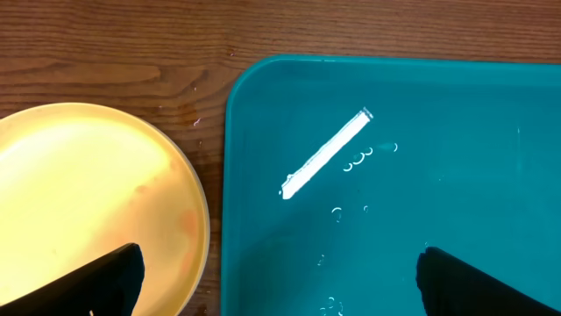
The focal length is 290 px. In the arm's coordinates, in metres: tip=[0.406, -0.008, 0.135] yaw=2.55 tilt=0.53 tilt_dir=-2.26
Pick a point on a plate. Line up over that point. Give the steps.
Plate: pixel (102, 189)
Spot straight below the gripper: (271, 211)
Offset right in the image ≈ -0.133 m
Offset up in the image ≈ 0.018 m
Image right, in the arm's axes = (cos(yaw), sin(yaw)) = (cos(2.55), sin(2.55)) = (-0.830, 0.558)
Image up, in the arm's axes = (-sin(yaw), cos(yaw)) = (-0.558, -0.830)
Move = offset right * image right + offset up * image up = -0.133 * (-0.830, 0.558) + 0.018 * (-0.558, -0.830) = (0.100, -0.089) m
Target = tip + move = (0.406, -0.008) + (0.100, -0.089) = (0.506, -0.097) m
Distance to move = sqrt(0.100^2 + (-0.089)^2) = 0.134 m
Lined up before the move (within 0.02 m)? 0.134 >= 0.02, so no
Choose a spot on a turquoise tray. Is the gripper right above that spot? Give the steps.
Turquoise tray: pixel (394, 153)
Spot straight below the gripper: (271, 211)
Offset right in the image ≈ 0.105 m
Offset up in the image ≈ 0.049 m
Image right, in the arm's axes = (cos(yaw), sin(yaw)) = (cos(2.55), sin(2.55)) = (-0.830, 0.558)
Image up, in the arm's axes = (-sin(yaw), cos(yaw)) = (-0.558, -0.830)
Move = offset right * image right + offset up * image up = 0.105 * (-0.830, 0.558) + 0.049 * (-0.558, -0.830) = (-0.114, 0.018) m
Target = tip + move = (0.406, -0.008) + (-0.114, 0.018) = (0.292, 0.010) m
Distance to move = sqrt((-0.114)^2 + 0.018^2) = 0.115 m
Lined up (within 0.02 m)? 0.115 >= 0.02, so no
